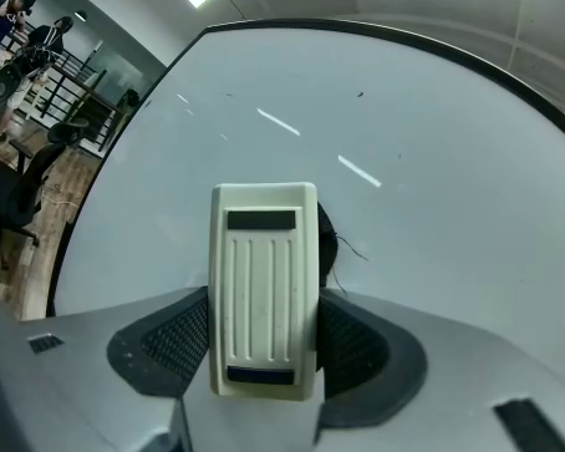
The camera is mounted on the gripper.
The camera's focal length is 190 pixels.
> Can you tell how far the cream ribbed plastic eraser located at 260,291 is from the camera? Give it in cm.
9.0 cm, roughly.
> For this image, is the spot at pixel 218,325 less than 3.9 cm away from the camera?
no
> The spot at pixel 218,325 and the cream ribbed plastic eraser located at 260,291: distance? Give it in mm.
29 mm or so.
